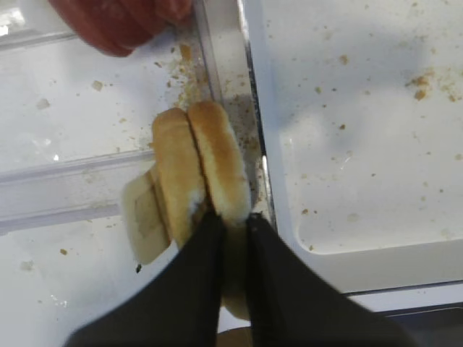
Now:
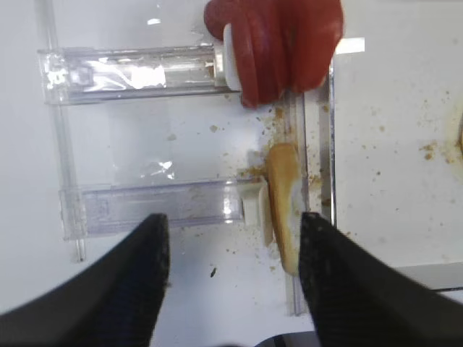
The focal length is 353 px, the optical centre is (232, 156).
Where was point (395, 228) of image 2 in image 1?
[373, 200]
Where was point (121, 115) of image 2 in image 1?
out of view
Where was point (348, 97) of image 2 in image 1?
[287, 14]
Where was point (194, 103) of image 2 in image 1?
[60, 52]
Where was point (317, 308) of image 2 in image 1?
on the gripper
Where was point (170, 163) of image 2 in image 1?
[48, 140]
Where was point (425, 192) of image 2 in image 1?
[417, 147]
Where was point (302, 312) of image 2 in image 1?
hidden
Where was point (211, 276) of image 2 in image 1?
[137, 272]
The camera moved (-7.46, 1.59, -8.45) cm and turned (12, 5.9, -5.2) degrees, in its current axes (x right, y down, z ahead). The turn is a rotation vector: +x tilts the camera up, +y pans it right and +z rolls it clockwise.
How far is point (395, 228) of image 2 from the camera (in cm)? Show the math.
Match in image 1: (373, 200)
Lens distortion: small
With the camera's turn undone = (373, 200) rotated by (-12, -5.9, 5.2) degrees = (331, 287)
Shift in x = 331 - 395 = -64 px
Pixels from centre = 331 - 232 = 99 px
Depth = (focal length * move right - pixels from centre * move ahead) / shift = (353 * (-7.46) - 99 * (-8.45)) / (-64) = (-2633.38 - (-836.55)) / (-64) = -1796.83 / (-64) = 28.1 cm
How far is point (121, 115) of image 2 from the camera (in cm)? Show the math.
Match in image 1: out of view, so can't triangulate
Depth by eye ≈ 26.5 cm
